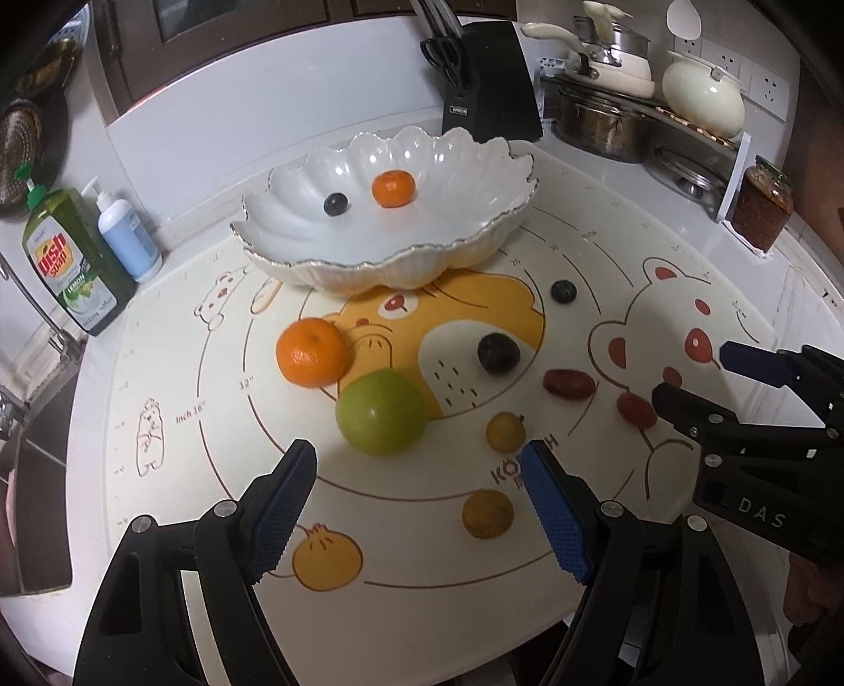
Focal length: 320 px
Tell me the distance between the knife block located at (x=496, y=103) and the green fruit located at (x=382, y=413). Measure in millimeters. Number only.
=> 484
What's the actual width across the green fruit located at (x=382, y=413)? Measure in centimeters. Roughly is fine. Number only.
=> 5
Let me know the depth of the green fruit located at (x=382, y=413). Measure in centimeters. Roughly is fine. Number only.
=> 16
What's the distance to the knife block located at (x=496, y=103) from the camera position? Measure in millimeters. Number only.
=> 369
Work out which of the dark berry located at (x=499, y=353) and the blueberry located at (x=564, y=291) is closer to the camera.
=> dark berry
